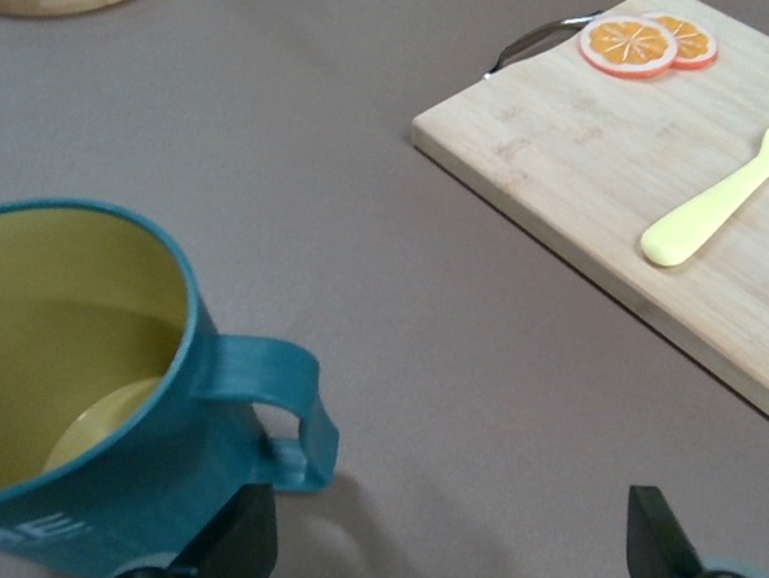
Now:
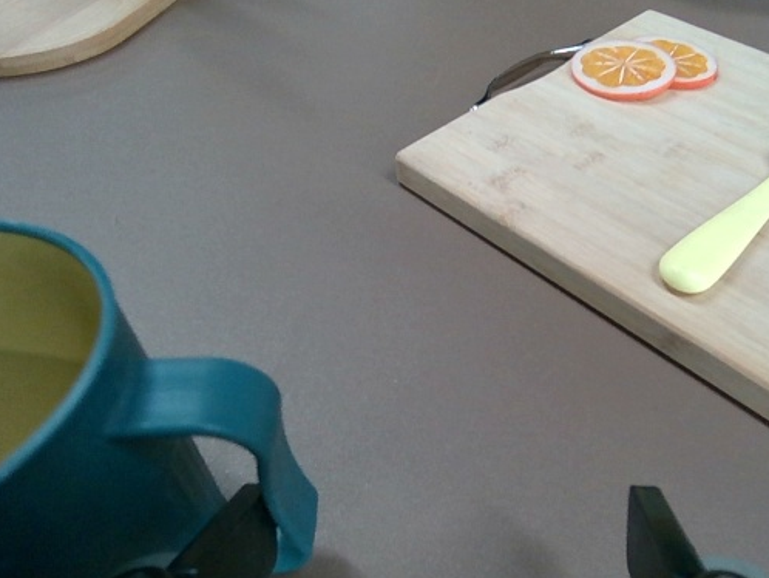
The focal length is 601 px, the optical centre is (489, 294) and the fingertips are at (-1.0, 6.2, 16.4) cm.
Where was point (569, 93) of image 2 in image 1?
[575, 67]
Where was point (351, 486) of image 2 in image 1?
[365, 412]
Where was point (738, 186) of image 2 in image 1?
[721, 168]
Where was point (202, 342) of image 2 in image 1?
[239, 283]
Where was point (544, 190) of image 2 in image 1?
[545, 162]
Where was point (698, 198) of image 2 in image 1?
[683, 178]
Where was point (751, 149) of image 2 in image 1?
[738, 133]
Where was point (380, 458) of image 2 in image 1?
[391, 392]
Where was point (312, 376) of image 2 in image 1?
[334, 318]
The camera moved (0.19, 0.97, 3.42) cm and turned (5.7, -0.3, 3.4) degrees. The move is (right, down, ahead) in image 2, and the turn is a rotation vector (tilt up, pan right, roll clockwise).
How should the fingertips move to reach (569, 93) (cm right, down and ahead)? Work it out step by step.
In image 1: (575, 67)
Lens distortion: small
With the camera's turn undone = (575, 67) rotated by (-5.7, 0.3, -3.4) degrees = (564, 128)
Parallax in y = 128 − 93 = 35 px
Pixels from centre = 128 − 294 = -166 px
Depth = (focal length × move down − pixels from centre × move ahead) ÷ parallax = (601 × 0.97 − (-166) × 3.42) ÷ 35 = (582.97 − (-567.72)) ÷ 35 = 1150.69 ÷ 35 = 32.9 cm
Right of the camera = (x − centre x) × depth ÷ focal length = (569 − 489) × 32.9 ÷ 601 = 4.4 cm
Down from the camera = (y − centre y) × depth ÷ focal length = (93 − 294) × 32.9 ÷ 601 = -11.0 cm
From the fingertips = (right, down, depth) − fingertips = (4.4, -11.0, 32.9) − (-1.0, 6.2, 16.4) = (5.4, -17.2, 16.5) cm
Between the fingers? no
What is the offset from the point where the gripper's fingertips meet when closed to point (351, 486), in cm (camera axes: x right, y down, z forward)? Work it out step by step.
In image 1: (365, 412)
Lens distortion: small, but the parallax is too slight for a reliable depth
Depth by eye ≈ 19.4 cm
Right of the camera = (x − centre x) × depth ÷ focal length = (351 − 489) × 19.4 ÷ 601 = -4.5 cm
Down from the camera = (y − centre y) × depth ÷ focal length = (486 − 294) × 19.4 ÷ 601 = 6.2 cm
From the fingertips = (right, down, depth) − fingertips = (-4.5, 6.2, 19.4) − (-1.0, 6.2, 16.4) = (-3.5, 0.0, 3.0) cm
Between the fingers? no
